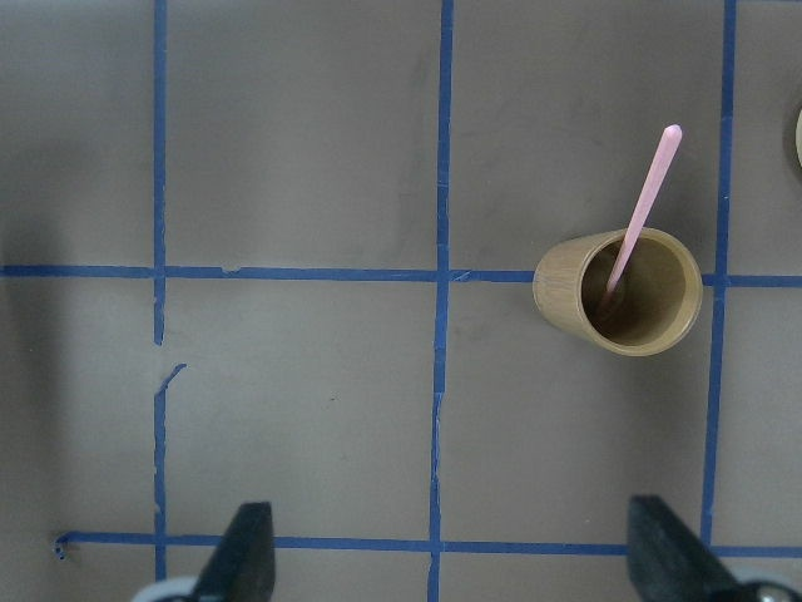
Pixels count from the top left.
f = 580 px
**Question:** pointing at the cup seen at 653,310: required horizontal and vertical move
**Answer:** 16.9 cm to the right; 2.2 cm up.

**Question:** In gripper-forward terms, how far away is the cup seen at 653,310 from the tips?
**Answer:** 26.8 cm.

